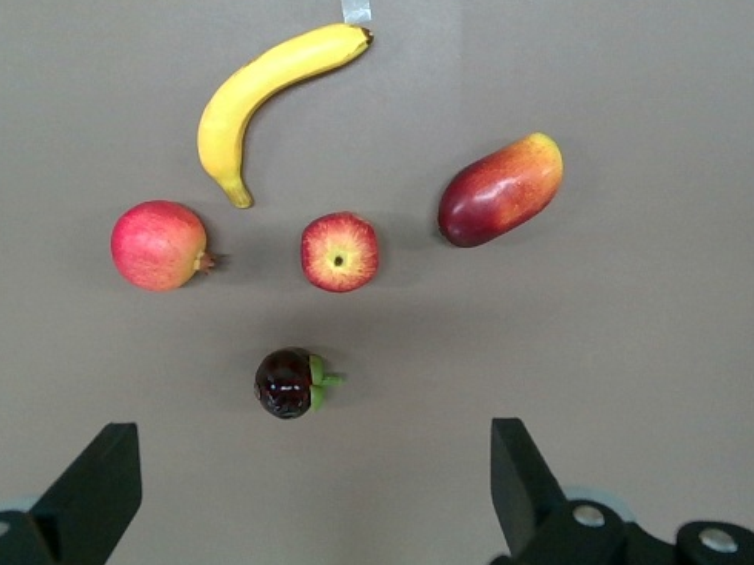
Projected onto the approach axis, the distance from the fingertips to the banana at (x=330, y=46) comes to 34.0 cm.
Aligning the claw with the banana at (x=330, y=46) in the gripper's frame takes 1.3 cm to the left and 16.5 cm up.
